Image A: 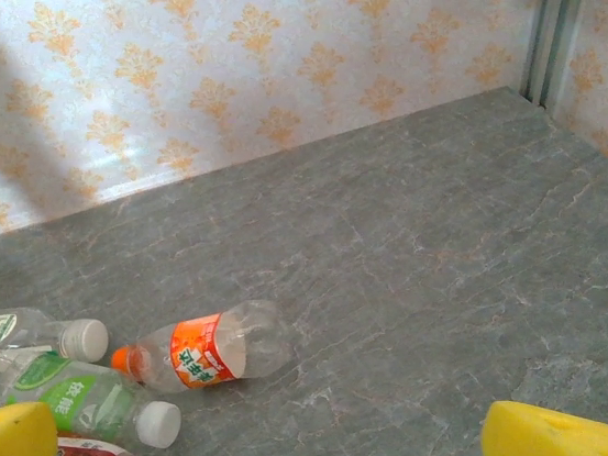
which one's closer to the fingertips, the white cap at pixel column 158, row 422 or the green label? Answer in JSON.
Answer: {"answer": "white cap"}
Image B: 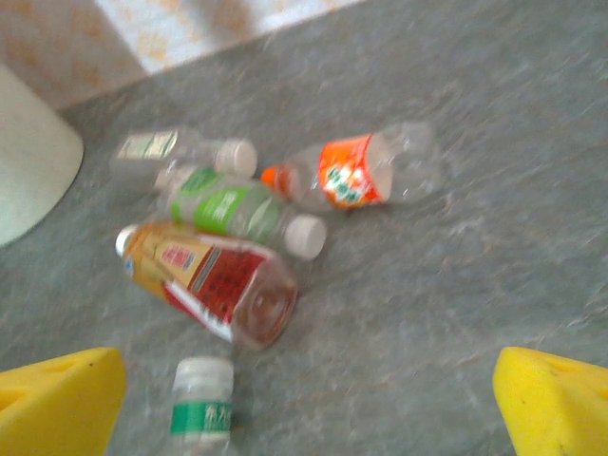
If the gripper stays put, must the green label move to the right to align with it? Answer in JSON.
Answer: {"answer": true}
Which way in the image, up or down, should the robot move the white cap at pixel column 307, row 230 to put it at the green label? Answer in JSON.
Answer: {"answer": "down"}
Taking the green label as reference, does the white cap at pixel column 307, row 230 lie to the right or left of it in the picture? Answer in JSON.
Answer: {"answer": "right"}
